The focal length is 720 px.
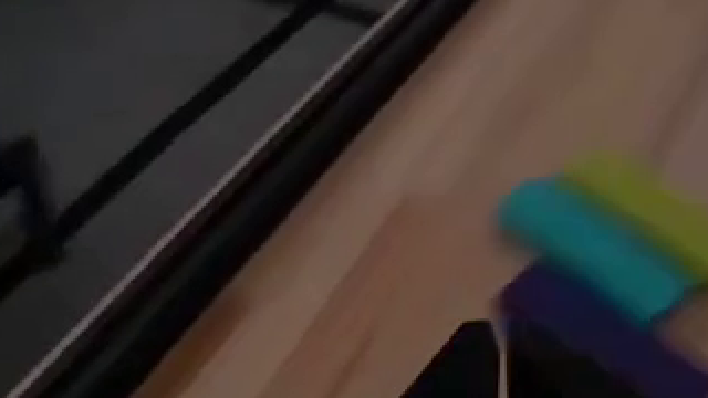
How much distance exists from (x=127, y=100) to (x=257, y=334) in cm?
167.7

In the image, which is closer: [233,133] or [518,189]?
[518,189]

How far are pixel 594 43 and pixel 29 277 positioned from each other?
4.532 feet

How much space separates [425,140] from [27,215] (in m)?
1.447

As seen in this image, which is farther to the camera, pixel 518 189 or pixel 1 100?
pixel 1 100

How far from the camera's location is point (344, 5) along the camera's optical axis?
6.602 ft

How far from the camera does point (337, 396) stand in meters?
0.243

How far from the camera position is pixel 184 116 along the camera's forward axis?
5.784 ft

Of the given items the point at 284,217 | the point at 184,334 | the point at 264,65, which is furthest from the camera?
the point at 264,65

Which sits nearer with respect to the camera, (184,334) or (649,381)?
(649,381)

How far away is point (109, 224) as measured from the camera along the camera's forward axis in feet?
5.113

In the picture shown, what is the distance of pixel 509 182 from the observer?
0.300 meters

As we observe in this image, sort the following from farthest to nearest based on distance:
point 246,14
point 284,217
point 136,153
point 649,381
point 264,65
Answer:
1. point 246,14
2. point 264,65
3. point 136,153
4. point 284,217
5. point 649,381

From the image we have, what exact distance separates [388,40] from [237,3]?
182.9 cm

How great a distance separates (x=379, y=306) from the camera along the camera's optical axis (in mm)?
267

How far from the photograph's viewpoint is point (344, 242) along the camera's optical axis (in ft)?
0.958

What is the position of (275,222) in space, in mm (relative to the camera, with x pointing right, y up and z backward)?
(-32, -10, -301)

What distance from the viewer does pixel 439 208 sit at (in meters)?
0.296

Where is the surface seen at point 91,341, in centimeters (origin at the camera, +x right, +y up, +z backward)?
(-8.9, -4.9, -25.3)

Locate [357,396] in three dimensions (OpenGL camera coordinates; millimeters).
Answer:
(1, -67, -242)

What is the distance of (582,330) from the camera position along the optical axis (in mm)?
229

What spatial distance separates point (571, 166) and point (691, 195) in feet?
0.167

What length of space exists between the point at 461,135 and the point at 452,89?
35 mm
